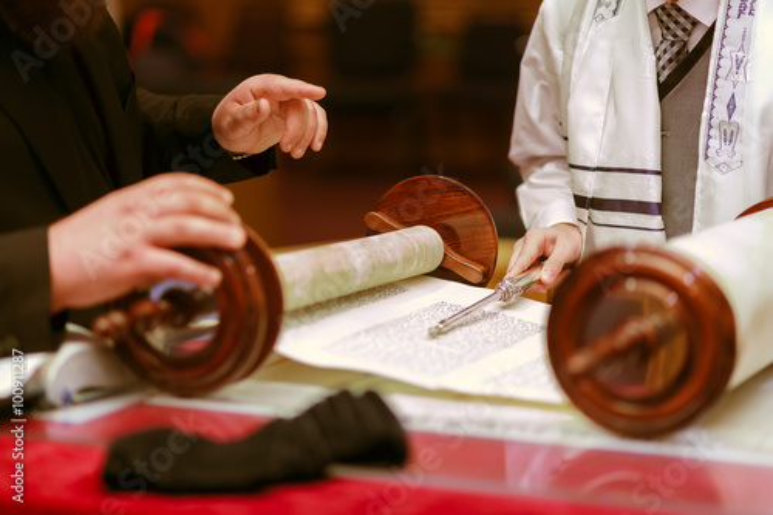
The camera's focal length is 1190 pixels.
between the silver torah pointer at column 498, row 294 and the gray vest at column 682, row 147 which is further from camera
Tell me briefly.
Looks like the gray vest.

